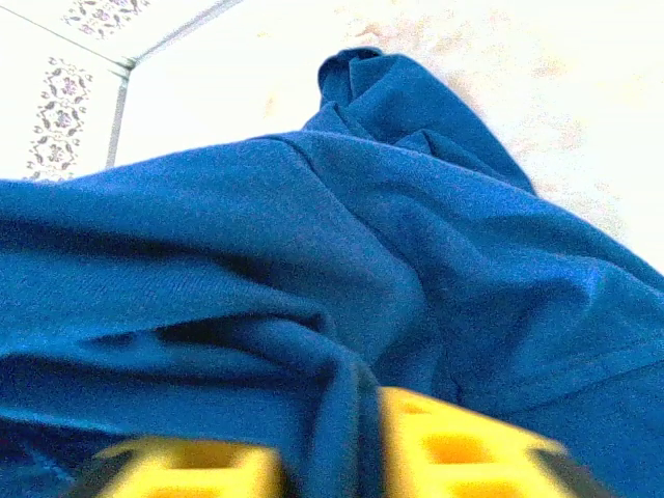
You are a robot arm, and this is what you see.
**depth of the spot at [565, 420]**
6 in

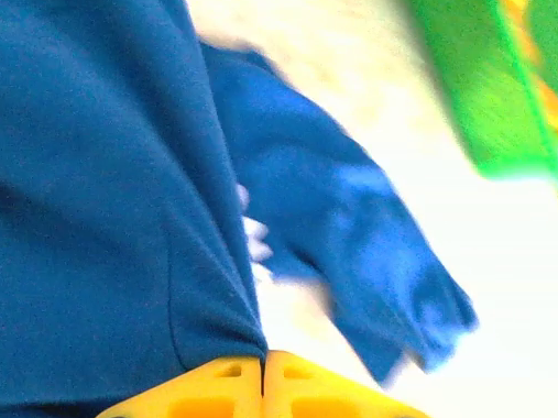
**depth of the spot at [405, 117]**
17 in

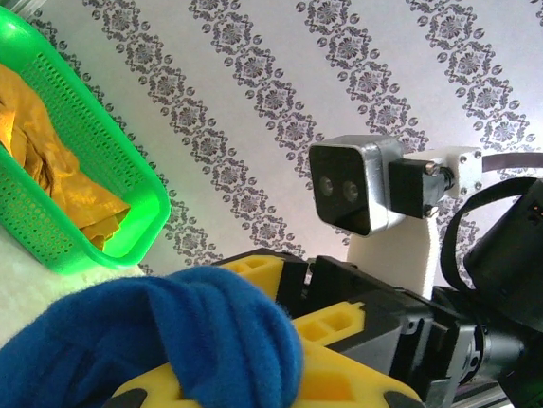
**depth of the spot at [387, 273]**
7 in

